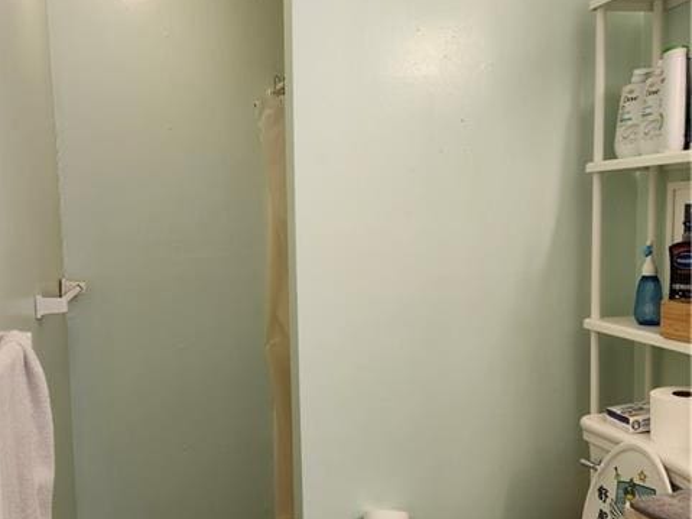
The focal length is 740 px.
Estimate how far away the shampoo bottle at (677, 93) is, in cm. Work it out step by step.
Edges: (676, 46), (676, 152)
Real span: about 24.4 cm
Apparent span = 152 - 46 = 106 px
Depth = focal length * real span / apparent span = 740 * 24.4 / 106 = 170.3 cm
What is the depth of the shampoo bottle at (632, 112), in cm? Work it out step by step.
Edges: (636, 68), (625, 158)
Real span: about 22.5 cm
Apparent span = sqrt((636 - 625)^2 + (158 - 68)^2) = 91 px
Depth = focal length * real span / apparent span = 740 * 22.5 / 91 = 183.0 cm
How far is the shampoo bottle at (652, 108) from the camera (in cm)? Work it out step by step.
Edges: (651, 66), (650, 154)
Real span: about 21.1 cm
Apparent span = sqrt((651 - 650)^2 + (154 - 66)^2) = 88 px
Depth = focal length * real span / apparent span = 740 * 21.1 / 88 = 177.4 cm
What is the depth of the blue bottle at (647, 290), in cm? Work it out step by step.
Edges: (652, 245), (645, 327)
Real span: about 20.8 cm
Apparent span = sqrt((652 - 645)^2 + (327 - 245)^2) = 82 px
Depth = focal length * real span / apparent span = 740 * 20.8 / 82 = 187.7 cm
